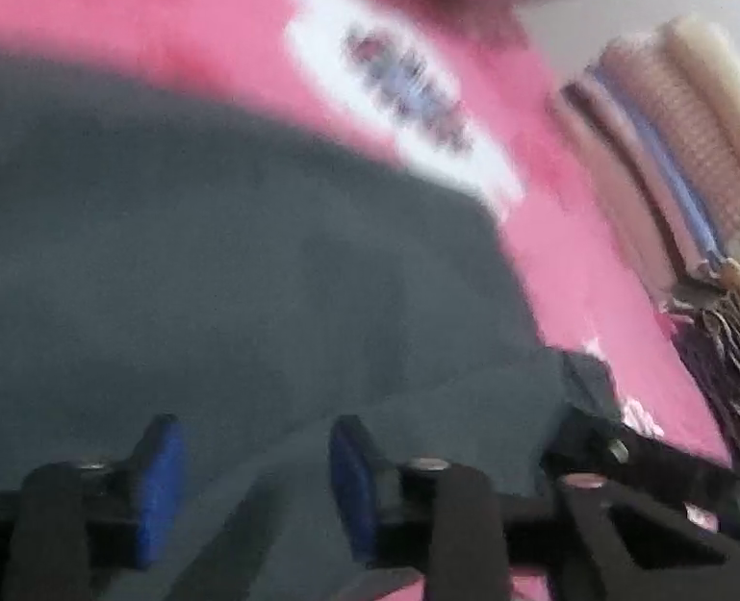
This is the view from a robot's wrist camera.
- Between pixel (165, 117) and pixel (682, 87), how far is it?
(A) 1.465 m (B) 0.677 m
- B
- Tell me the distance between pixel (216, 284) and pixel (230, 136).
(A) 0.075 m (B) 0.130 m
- A
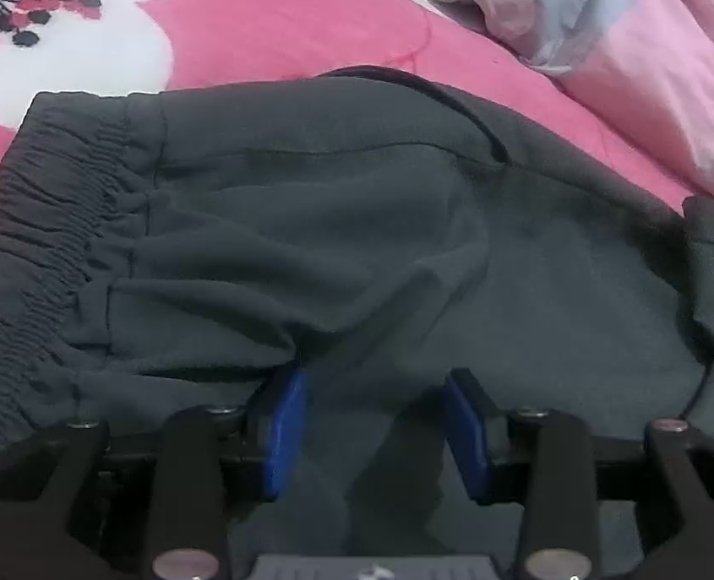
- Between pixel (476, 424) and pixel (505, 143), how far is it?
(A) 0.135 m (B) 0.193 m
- A
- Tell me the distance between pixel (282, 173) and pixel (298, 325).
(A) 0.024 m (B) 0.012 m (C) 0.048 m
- C
